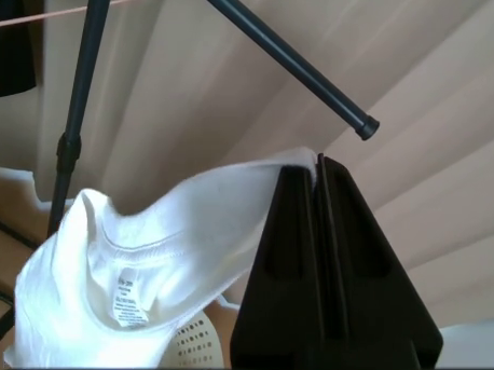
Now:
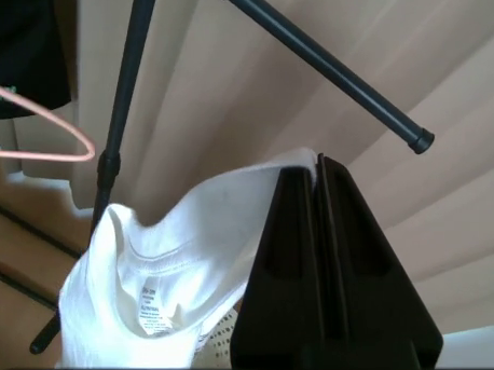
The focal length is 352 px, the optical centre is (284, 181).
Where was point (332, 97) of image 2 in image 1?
[299, 93]
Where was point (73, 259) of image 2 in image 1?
[34, 251]
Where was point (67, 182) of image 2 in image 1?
[31, 173]
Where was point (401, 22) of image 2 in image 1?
[364, 21]
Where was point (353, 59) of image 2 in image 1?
[318, 56]
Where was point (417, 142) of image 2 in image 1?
[363, 129]
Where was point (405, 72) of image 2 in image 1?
[367, 71]
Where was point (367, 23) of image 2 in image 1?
[332, 21]
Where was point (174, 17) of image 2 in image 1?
[144, 6]
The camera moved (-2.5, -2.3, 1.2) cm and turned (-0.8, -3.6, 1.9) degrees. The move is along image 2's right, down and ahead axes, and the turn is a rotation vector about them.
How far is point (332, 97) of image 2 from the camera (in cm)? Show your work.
Same point in image 1: (299, 93)
Lens distortion: small
Without the rotation = (299, 93) rotated by (0.8, 3.6, -1.9) degrees = (318, 87)
Shift in x = 318 - 332 = -14 px
Pixels from centre = 318 - 284 = 34 px
Depth = (focal length · move right - pixels from centre · move ahead) / shift = (352 · (-2.5) - 34 · 1.2) / (-14) = (-880 - 40.8) / (-14) = -920.8 / (-14) = 65.8 cm
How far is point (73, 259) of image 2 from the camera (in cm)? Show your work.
Same point in image 1: (34, 251)
Lens distortion: small
Without the rotation = (34, 251) rotated by (0.8, 3.6, -1.9) degrees = (69, 251)
Shift in y = 251 - 259 = -8 px, too small to triangulate
Estimated depth ≈ 119.3 cm
